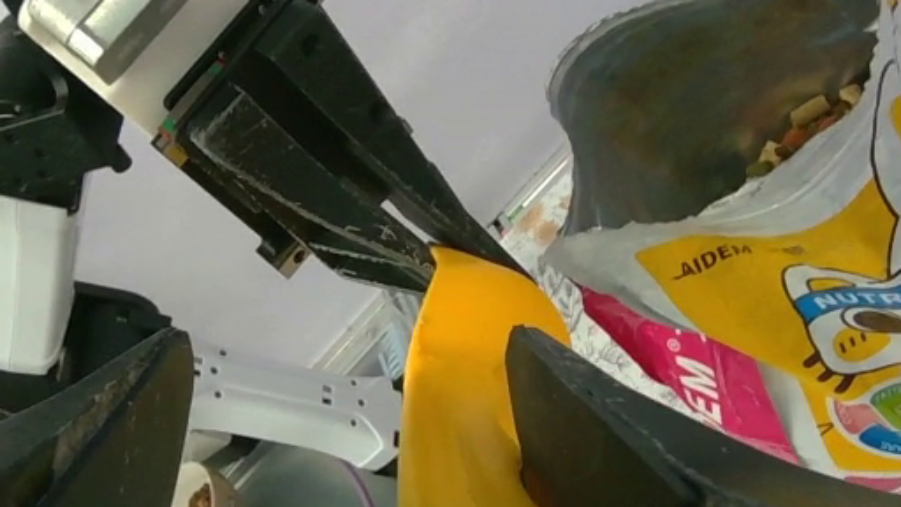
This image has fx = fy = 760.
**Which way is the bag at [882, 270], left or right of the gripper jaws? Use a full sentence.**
To reach the bag at [882, 270], the hand has to go right.

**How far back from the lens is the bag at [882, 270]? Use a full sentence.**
The bag at [882, 270] appears at a camera distance of 11.7 inches.

